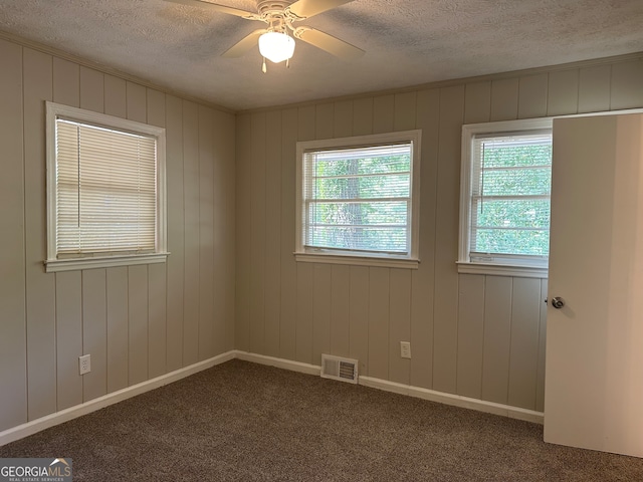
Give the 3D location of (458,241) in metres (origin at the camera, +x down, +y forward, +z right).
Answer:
(0.00, 3.06, 1.00)

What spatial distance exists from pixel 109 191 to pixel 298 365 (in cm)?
211

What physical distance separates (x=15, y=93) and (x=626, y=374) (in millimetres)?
3902

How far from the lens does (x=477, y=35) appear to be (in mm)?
2330

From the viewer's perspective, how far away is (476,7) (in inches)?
79.9

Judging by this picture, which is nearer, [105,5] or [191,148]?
[105,5]

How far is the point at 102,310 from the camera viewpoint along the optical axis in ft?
9.78

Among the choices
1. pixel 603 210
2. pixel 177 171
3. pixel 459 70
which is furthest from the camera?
pixel 177 171

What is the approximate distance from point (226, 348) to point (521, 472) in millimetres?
2684

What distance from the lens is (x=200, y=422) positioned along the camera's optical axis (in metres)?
2.79

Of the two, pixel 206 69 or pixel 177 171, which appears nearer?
pixel 206 69

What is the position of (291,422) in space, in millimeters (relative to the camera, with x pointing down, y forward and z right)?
(1208, 2807, -197)

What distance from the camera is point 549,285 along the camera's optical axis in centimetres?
256

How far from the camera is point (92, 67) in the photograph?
2.83 meters

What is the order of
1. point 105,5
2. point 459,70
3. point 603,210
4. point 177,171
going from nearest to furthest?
1. point 105,5
2. point 603,210
3. point 459,70
4. point 177,171

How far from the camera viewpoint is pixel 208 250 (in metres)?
3.82

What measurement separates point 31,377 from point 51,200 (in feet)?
3.61

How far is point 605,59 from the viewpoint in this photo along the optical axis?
260cm

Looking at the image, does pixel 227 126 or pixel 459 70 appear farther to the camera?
pixel 227 126

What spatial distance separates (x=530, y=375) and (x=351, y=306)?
4.59 ft

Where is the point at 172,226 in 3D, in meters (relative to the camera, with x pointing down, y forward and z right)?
(-0.12, 3.47, -1.23)

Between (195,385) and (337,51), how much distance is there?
272cm

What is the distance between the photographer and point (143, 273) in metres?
3.25
